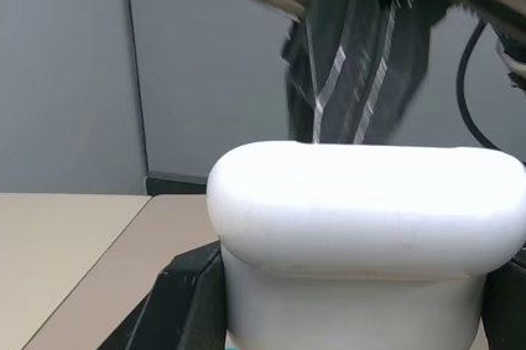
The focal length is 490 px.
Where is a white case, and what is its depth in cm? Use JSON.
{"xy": [360, 249], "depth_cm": 7.3}
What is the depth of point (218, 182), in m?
0.075
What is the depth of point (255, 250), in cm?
7.5
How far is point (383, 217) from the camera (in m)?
0.072
